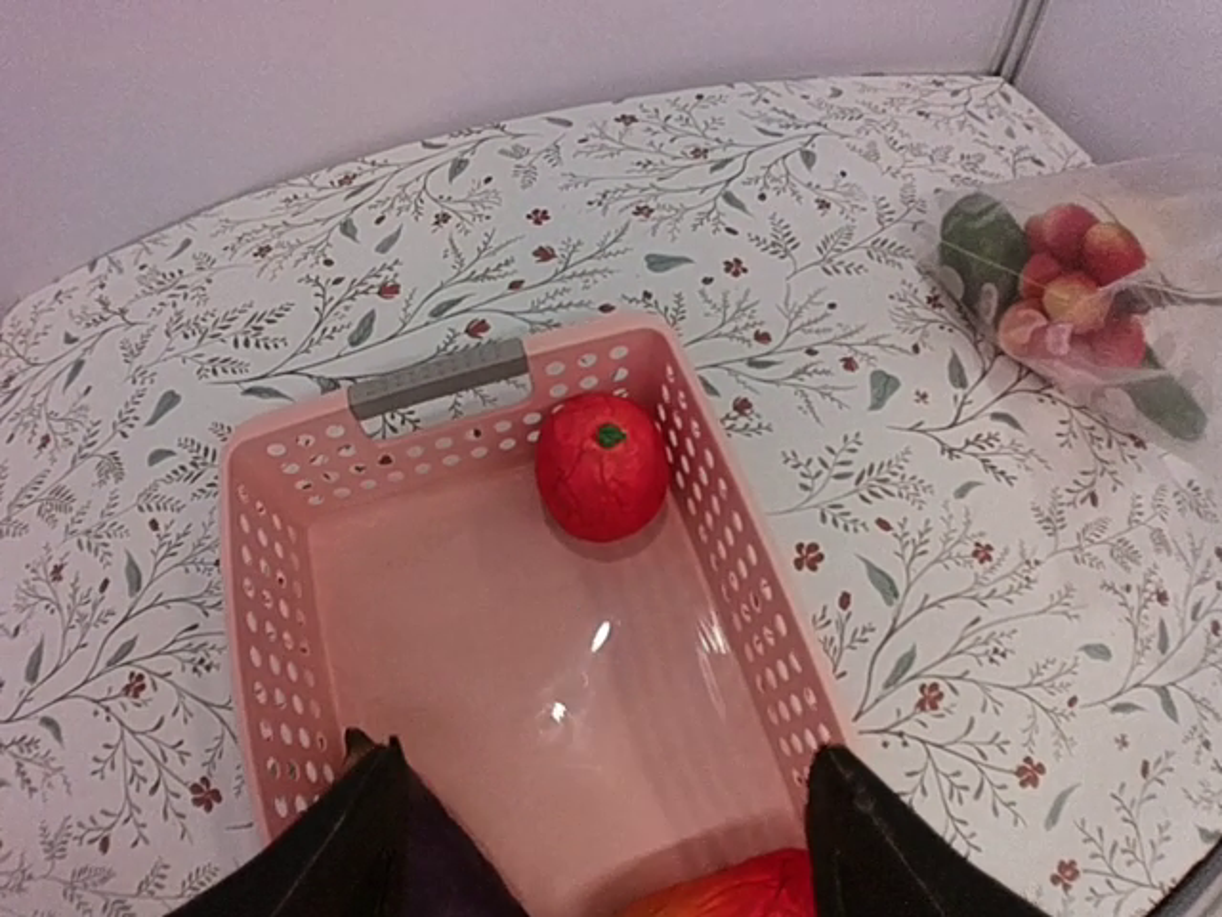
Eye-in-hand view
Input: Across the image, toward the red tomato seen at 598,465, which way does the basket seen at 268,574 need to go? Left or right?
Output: Right.
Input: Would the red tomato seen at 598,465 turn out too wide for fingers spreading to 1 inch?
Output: Yes.
